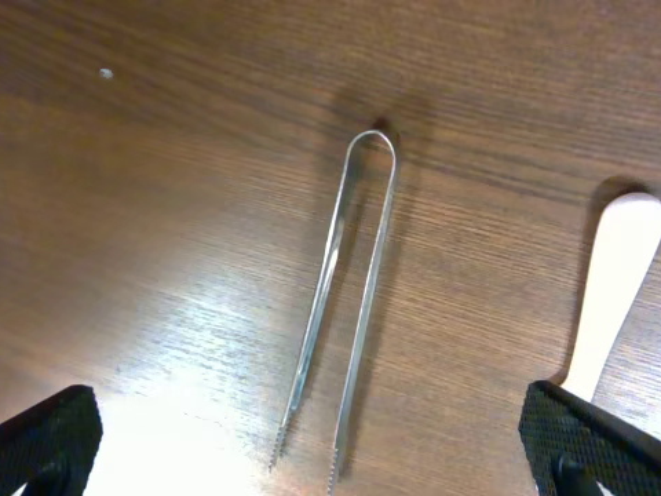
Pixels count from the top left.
Operator: Tell me how much farther the gripper must advance to line up with the slim shiny metal utensil seen at 342,205.
Robot: 0.134m.
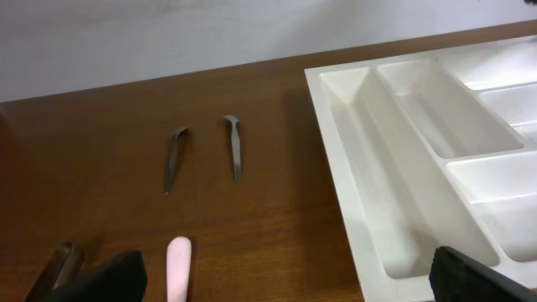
Operator: Tell me how much farther the gripper must advance to line up with the pink handle seen at 179,248.
Robot: 0.138m.
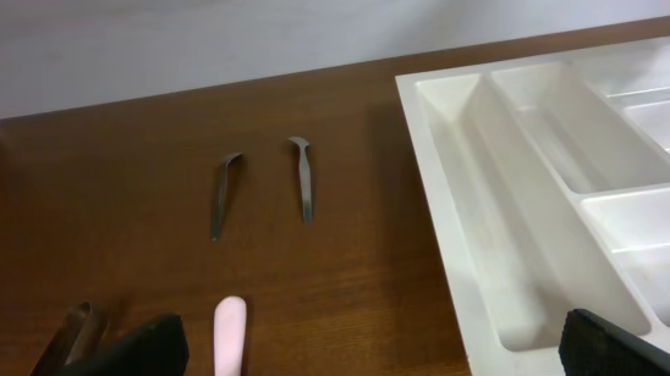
Operator: Tell me how much farther the gripper must advance to line up with the pink handle seen at 230,311.
Robot: 0.138m.
